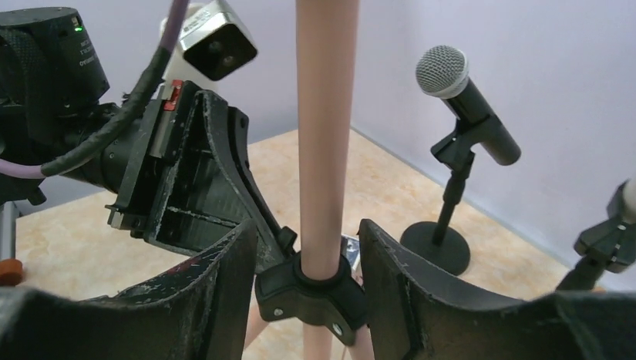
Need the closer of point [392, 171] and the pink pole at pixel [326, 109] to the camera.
Closer: the pink pole at pixel [326, 109]
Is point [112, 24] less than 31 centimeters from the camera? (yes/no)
no
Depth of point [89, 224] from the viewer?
Estimated at 56.8 centimeters.
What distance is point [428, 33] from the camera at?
Estimated at 62.6 centimeters.
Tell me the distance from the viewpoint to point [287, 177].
It's roughly 68.6 centimeters from the lens.
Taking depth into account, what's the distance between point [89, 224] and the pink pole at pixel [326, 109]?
That's roughly 61.0 centimeters.
